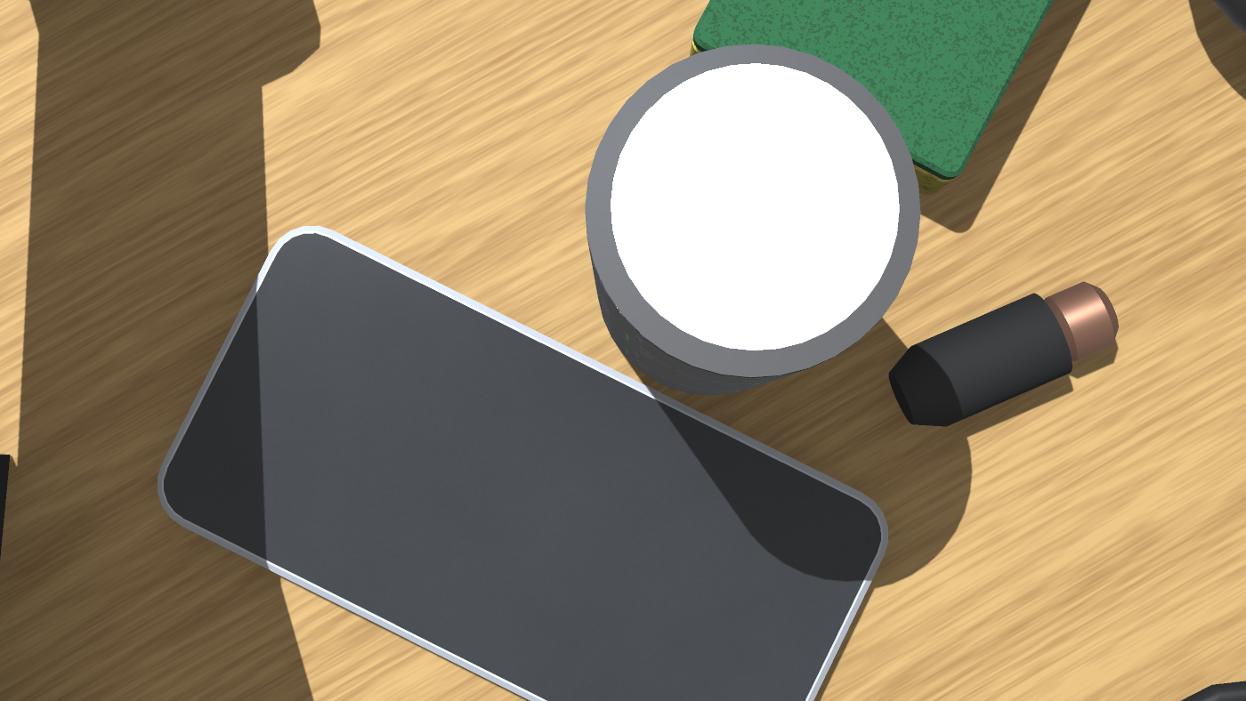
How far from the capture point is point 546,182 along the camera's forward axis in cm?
39.3

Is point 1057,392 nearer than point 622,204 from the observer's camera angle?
No

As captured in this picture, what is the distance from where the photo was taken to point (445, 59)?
39.4 cm

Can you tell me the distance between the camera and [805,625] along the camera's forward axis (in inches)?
14.94

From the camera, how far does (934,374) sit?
0.371m

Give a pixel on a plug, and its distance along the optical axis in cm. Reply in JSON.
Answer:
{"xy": [1001, 354], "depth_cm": 37.1}

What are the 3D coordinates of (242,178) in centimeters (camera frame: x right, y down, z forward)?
(-9.0, -4.1, 39.3)

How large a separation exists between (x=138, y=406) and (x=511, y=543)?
9.4cm

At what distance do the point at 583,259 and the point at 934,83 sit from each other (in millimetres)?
91

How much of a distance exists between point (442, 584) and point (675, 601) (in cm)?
5.3

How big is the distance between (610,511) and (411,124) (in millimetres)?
103

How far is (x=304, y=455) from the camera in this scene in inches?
15.02

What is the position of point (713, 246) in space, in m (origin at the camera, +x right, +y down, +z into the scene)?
(0.014, -0.016, 0.258)

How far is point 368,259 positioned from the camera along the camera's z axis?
15.11 inches

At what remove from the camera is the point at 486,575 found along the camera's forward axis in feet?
1.247

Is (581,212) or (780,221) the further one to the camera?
(581,212)

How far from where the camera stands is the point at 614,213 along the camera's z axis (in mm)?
258

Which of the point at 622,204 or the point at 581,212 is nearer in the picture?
the point at 622,204
